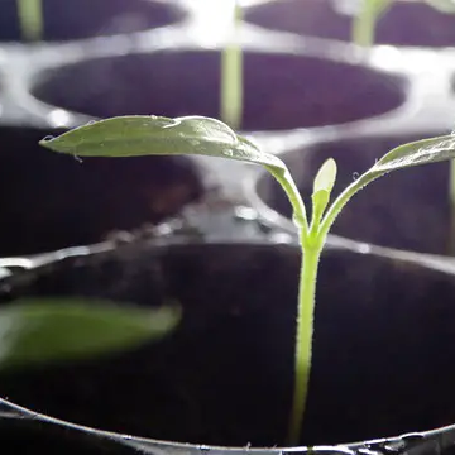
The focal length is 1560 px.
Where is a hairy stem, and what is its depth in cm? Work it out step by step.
Pixel: (305, 329)
Endpoints: (295, 442), (312, 233)
Span in pixels = √((312 - 295)² + (442 - 233)²) = 210 px
True span ≈ 1.9 cm
Distance = focal length × true span / span in pixels = 1560 × 1.9 / 210 = 14.1 cm
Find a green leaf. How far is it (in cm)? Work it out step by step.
Pixel: (172, 143)
Endpoints: (41, 140), (286, 168)
Span in pixels = √((286 - 41)² + (168 - 140)²) = 247 px
True span ≈ 1.8 cm
Distance = focal length × true span / span in pixels = 1560 × 1.8 / 247 = 11.4 cm
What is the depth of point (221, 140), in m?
0.120
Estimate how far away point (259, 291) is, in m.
0.180
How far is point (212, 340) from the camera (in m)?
0.177
